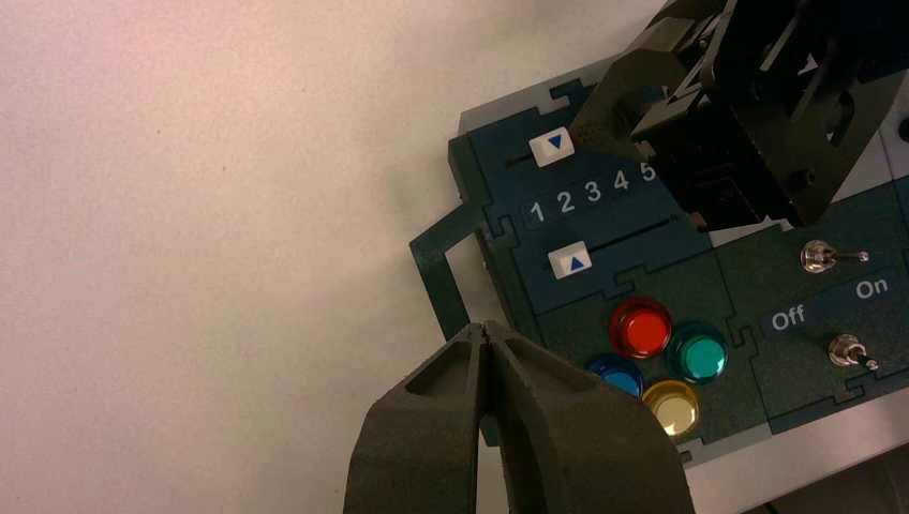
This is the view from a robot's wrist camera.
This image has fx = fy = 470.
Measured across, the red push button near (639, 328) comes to 3 cm.
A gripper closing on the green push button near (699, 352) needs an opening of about 3 cm.
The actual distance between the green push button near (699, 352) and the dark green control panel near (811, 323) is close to 7 cm.
